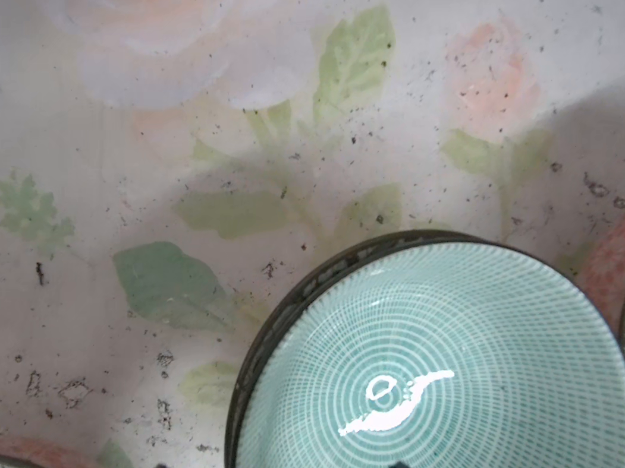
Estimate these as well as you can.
- camera-to-point (x=248, y=165) distance (cm): 17
- depth at point (x=51, y=237) (cm): 15
- point (x=569, y=32) depth value (cm): 20
- point (x=583, y=135) range from camera (cm): 20
- distance camera to point (x=463, y=431) (cm): 15
